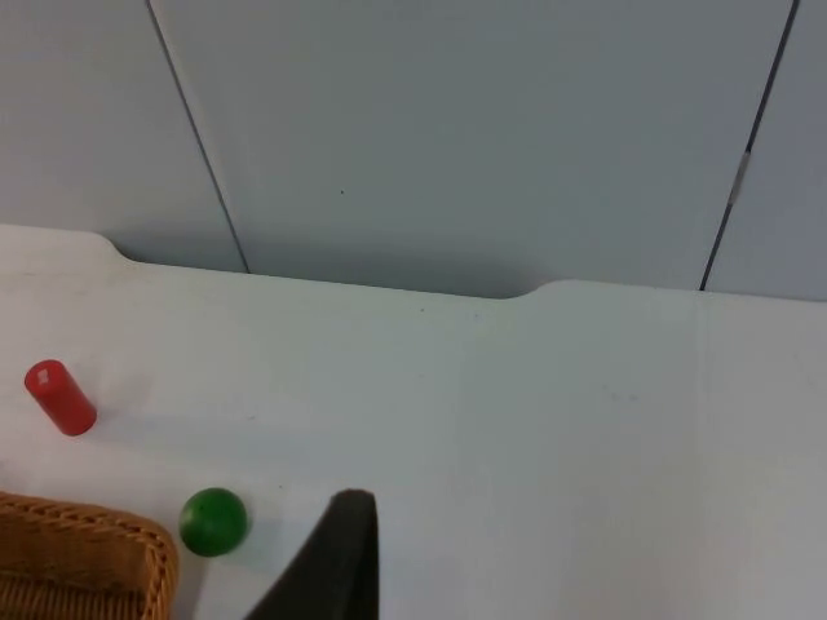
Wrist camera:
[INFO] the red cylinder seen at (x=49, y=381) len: 6.5 centimeters
